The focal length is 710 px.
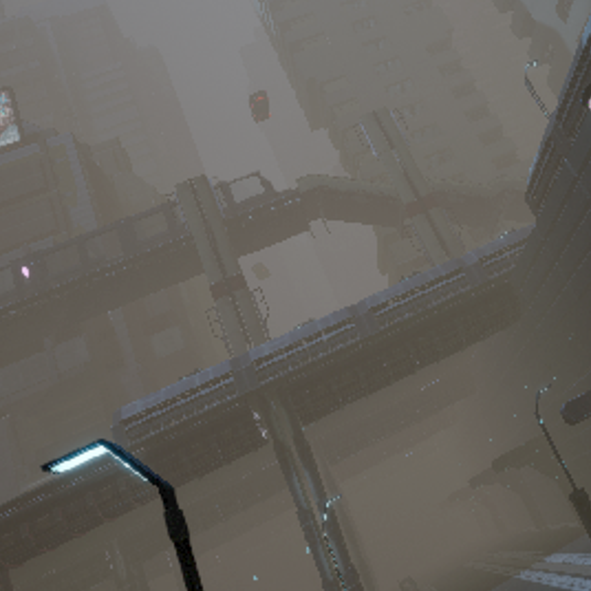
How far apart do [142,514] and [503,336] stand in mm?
25594

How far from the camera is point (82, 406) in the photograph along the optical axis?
61.9 meters

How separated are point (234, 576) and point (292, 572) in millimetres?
6726

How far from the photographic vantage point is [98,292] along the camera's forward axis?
52828 millimetres

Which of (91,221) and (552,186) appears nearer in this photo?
(552,186)

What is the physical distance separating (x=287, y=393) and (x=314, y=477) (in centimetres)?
390

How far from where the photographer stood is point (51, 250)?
5319cm

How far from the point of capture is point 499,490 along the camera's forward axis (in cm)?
6322

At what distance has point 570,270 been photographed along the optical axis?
2713cm

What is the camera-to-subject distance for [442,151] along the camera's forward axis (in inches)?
2614

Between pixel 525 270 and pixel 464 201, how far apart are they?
1953 cm

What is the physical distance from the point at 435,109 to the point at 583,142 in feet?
158

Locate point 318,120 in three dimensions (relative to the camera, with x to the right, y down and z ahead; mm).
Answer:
(2732, -19839, 78086)

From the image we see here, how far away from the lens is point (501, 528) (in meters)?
67.8

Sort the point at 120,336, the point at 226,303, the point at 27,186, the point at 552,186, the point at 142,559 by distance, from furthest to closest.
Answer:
the point at 27,186 → the point at 120,336 → the point at 142,559 → the point at 226,303 → the point at 552,186

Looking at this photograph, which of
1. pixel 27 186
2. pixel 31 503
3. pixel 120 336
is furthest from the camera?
pixel 27 186

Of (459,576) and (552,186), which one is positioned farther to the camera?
(459,576)

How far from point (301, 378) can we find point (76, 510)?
34.7ft

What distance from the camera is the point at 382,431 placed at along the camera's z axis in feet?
178

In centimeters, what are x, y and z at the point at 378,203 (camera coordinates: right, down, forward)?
(624, -688, 5174)

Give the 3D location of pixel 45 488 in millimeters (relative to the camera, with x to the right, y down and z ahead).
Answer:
(-9978, 7525, 34847)

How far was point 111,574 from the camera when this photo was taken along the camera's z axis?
54.5 metres

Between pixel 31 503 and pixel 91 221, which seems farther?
pixel 91 221
